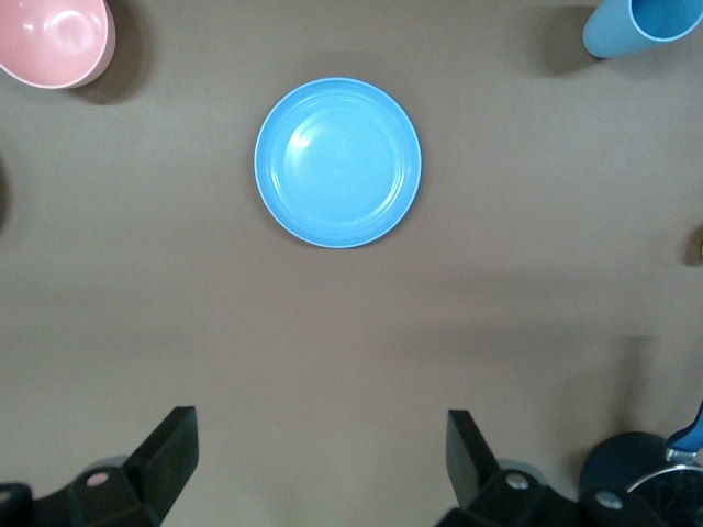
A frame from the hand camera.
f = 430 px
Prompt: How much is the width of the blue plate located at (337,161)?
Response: about 19.7 cm

